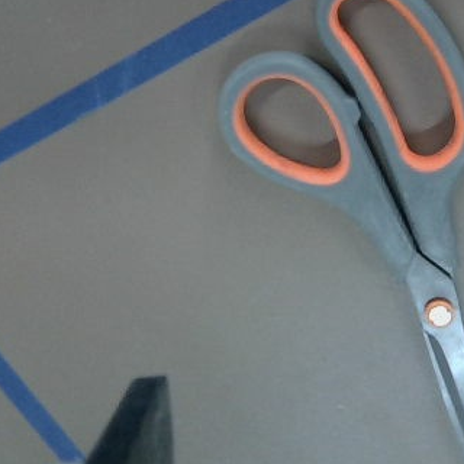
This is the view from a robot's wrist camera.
**Question:** how far forward along the gripper's pointing direction is the handle seen at (425, 179) relative to the finger tips
Give it in cm.
**Answer:** 6.2cm

**Question:** You're looking through the wrist camera. How would you move to aim straight at the handle seen at (425, 179)? Give it in cm.
**Answer:** 2.1cm to the right, 4.1cm up

